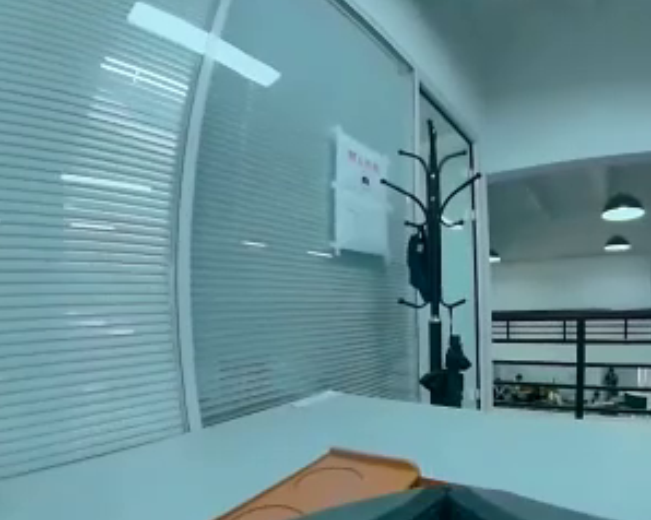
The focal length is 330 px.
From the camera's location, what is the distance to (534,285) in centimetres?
373.6

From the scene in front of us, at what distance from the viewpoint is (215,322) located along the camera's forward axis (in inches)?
35.97

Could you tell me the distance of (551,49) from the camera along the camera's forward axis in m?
2.173

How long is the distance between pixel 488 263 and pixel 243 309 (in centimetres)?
204.3

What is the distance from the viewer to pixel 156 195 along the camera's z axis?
84.4 centimetres

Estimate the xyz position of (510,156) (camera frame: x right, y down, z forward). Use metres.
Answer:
(1.396, -0.896, 2.371)

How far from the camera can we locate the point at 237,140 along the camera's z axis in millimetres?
1026

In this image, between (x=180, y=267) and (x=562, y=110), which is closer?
(x=180, y=267)

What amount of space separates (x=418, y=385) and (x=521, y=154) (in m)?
1.994

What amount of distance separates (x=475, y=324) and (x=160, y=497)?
88.47 inches

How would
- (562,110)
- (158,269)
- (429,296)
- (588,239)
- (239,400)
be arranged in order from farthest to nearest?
(588,239) > (562,110) > (429,296) > (239,400) > (158,269)

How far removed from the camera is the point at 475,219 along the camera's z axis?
2.395 meters

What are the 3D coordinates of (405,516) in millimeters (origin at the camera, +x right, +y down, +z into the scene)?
(18, 72, 75)

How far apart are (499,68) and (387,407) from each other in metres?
2.982

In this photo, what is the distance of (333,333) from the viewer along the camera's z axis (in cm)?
119.7

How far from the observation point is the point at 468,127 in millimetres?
2321

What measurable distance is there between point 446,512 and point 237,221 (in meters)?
0.983

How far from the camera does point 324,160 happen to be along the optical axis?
1.272 metres

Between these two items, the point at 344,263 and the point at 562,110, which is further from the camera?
the point at 562,110

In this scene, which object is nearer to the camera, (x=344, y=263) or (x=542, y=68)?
(x=344, y=263)

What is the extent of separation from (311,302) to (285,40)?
0.937 m

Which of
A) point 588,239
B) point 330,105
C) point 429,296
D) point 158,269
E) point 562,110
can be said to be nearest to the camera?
point 158,269

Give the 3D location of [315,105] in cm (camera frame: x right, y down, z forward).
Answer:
(-5.7, -57.0, 126.1)
